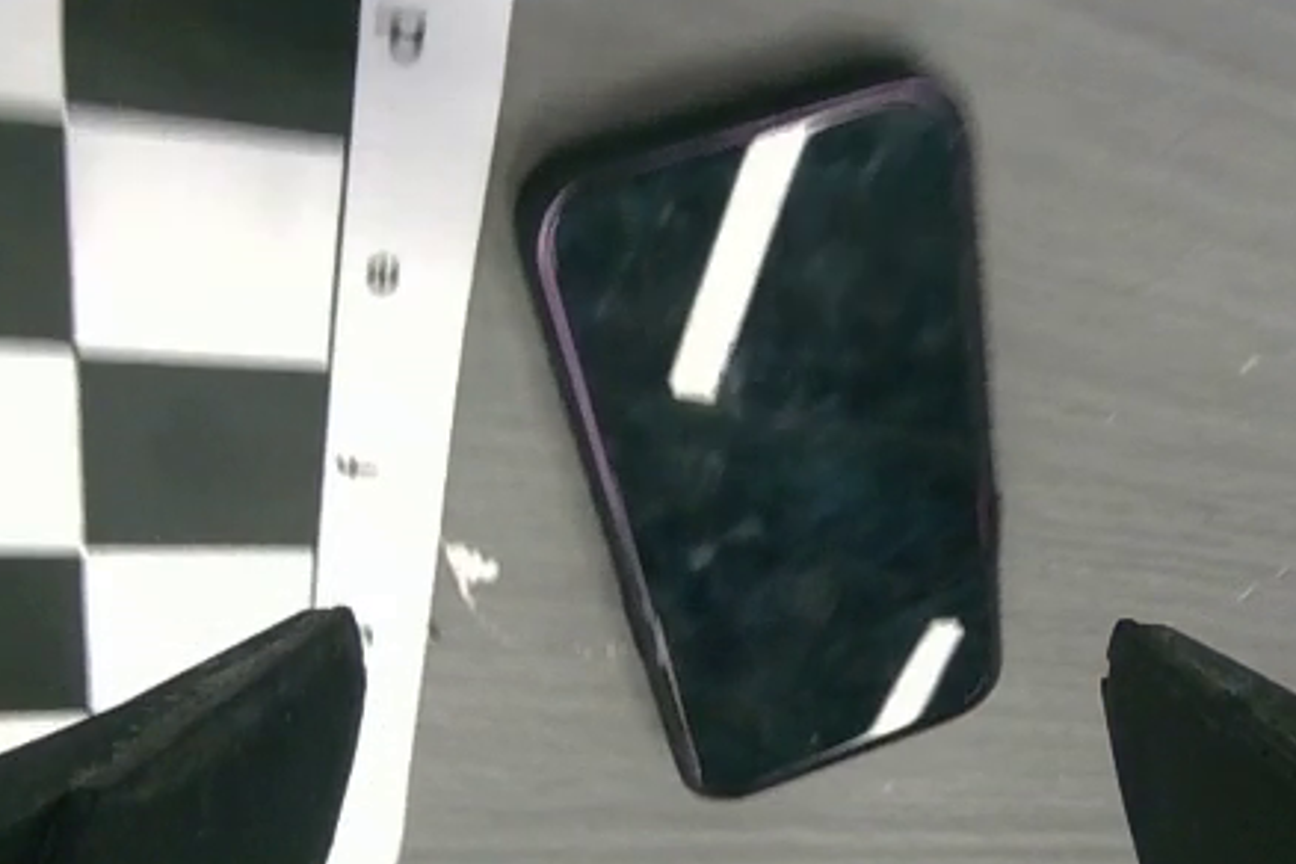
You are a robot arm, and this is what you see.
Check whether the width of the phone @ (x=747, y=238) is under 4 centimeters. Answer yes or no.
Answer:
No
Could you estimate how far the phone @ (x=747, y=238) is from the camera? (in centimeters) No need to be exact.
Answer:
21
